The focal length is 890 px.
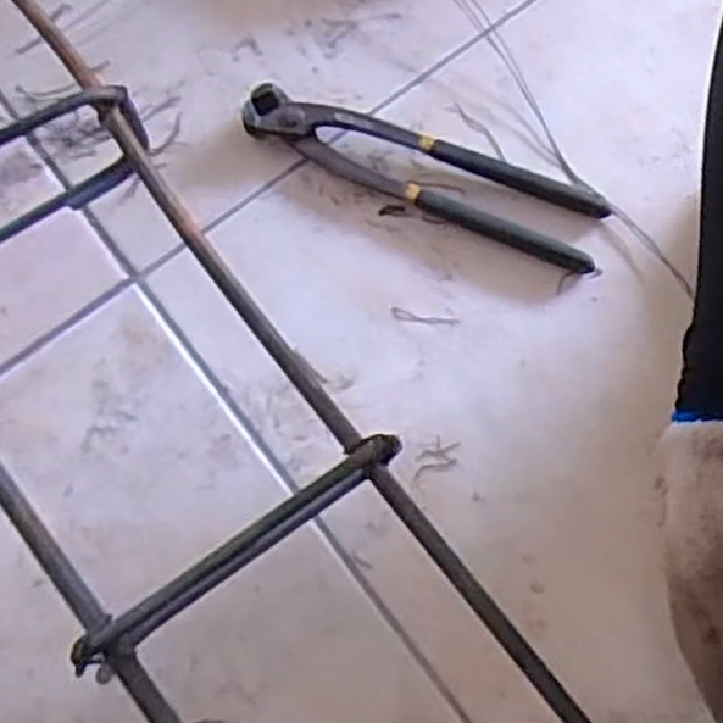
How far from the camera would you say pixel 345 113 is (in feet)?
1.710

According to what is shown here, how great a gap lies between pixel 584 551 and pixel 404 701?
11.3cm

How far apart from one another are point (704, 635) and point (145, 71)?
437mm

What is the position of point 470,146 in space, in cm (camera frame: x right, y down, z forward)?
(6.4, -12.6, 51.3)

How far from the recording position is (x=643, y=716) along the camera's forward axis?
0.443 meters

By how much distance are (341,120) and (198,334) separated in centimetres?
14.5

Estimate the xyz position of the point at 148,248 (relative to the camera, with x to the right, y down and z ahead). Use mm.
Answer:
(-116, -67, 536)

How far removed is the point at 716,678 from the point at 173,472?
28.9 cm

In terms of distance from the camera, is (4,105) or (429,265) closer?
(429,265)

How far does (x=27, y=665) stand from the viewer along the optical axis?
497mm

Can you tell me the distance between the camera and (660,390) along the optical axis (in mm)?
472

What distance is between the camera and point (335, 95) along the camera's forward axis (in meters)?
0.541

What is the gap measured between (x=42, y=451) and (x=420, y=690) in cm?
23.1

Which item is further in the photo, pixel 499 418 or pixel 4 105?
pixel 4 105

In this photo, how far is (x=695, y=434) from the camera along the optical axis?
381 millimetres

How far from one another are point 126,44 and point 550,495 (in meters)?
0.364

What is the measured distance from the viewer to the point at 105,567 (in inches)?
19.72

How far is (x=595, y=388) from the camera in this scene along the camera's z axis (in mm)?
479

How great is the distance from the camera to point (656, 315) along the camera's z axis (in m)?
0.481

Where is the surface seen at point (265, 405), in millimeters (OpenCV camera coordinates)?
(-48, 21, 508)
